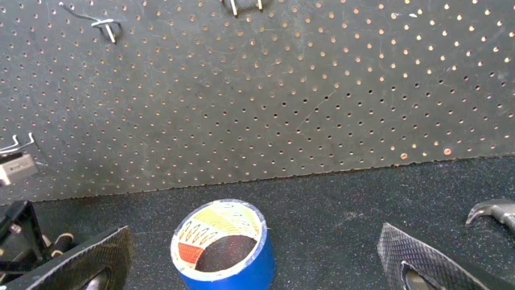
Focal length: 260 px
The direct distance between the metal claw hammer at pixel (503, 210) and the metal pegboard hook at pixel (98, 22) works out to 46.7 centimetres.
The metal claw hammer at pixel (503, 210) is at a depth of 24.1 centimetres.
